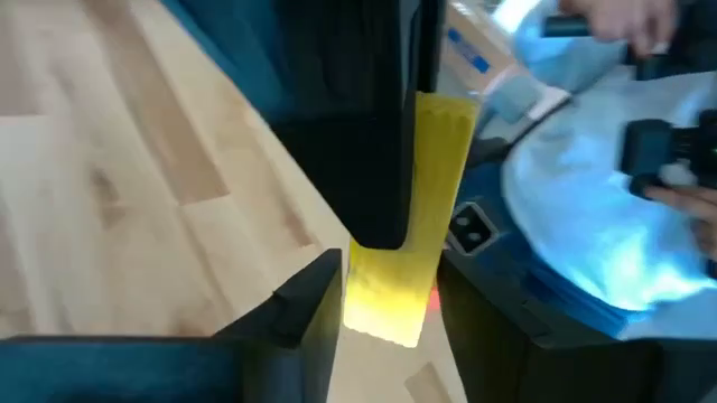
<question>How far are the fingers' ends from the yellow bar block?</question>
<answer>1.3 cm.</answer>
